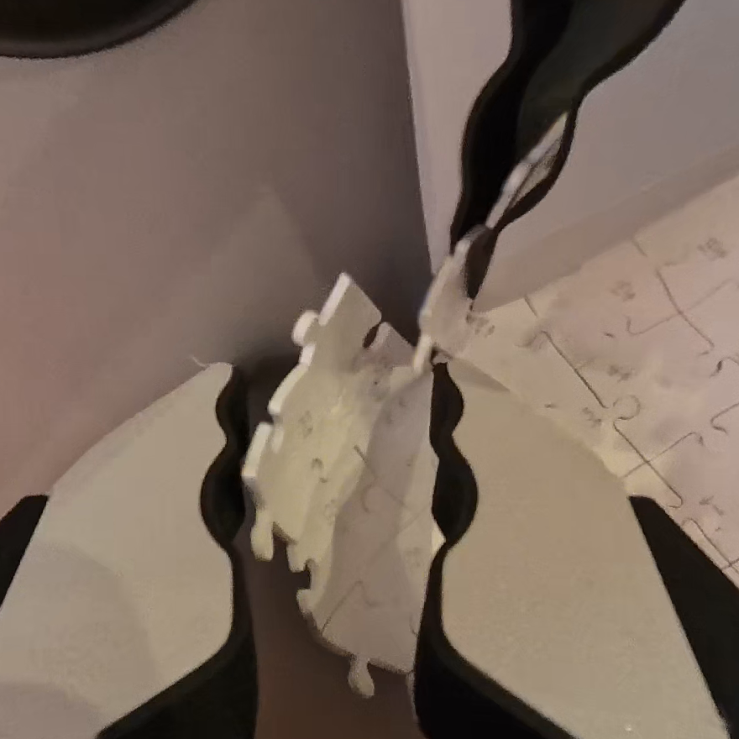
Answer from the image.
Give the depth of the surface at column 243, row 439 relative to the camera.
The surface at column 243, row 439 sits about 122 mm away.
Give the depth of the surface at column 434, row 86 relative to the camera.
The surface at column 434, row 86 sits about 104 mm away.
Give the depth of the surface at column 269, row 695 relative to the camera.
The surface at column 269, row 695 sits about 171 mm away.
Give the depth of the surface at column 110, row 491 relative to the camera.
The surface at column 110, row 491 sits about 90 mm away.
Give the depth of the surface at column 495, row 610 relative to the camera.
The surface at column 495, row 610 sits about 74 mm away.
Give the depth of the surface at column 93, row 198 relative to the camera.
The surface at column 93, row 198 sits about 128 mm away.
